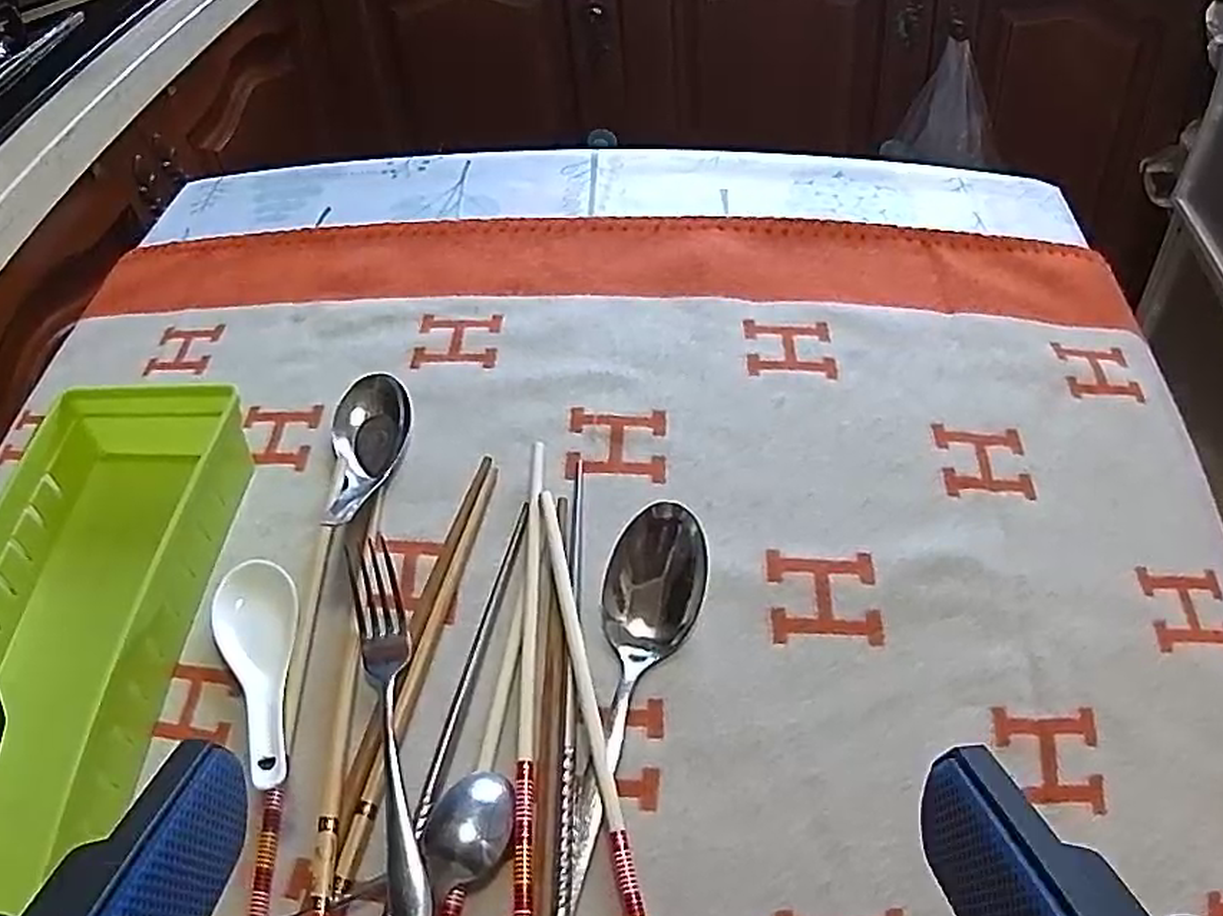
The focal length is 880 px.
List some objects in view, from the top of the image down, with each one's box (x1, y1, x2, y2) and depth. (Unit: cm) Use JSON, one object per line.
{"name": "metal spoon", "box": [323, 373, 410, 528], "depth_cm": 43.3}
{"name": "wooden chopstick", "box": [331, 456, 498, 894], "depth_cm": 35.8}
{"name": "white ceramic spoon", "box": [211, 559, 298, 791], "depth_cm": 36.9}

